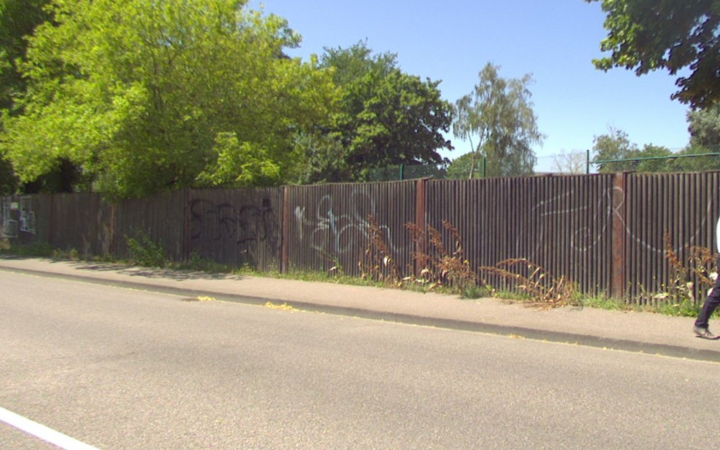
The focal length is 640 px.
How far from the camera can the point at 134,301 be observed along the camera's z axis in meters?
12.7

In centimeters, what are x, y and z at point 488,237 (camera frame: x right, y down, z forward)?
(233, 22, 1135)

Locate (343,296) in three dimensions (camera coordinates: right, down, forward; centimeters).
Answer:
(-26, 124, 1174)

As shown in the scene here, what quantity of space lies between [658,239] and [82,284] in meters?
12.9

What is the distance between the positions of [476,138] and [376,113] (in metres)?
17.8

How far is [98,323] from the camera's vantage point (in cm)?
989

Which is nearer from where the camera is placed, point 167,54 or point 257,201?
point 257,201

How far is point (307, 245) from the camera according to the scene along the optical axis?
14.6 metres

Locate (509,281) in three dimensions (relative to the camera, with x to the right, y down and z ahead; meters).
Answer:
(2.46, 0.90, 10.33)

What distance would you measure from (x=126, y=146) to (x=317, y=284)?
643 centimetres

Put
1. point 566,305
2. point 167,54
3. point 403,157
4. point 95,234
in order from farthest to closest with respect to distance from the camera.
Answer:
point 403,157
point 95,234
point 167,54
point 566,305

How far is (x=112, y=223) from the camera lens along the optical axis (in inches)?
817

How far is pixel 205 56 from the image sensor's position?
19.0 metres

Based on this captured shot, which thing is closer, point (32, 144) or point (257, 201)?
point (257, 201)

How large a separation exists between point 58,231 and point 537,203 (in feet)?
59.0

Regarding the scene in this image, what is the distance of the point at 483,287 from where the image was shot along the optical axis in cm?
1099

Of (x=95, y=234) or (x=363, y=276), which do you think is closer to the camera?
(x=363, y=276)

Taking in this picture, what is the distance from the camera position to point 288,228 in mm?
15029

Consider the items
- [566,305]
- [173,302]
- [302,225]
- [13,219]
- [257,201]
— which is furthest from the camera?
[13,219]

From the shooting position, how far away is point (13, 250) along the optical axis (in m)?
24.9

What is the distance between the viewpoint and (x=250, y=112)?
68.2 ft

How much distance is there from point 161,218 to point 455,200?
9.93 m

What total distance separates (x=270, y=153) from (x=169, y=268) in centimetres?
399
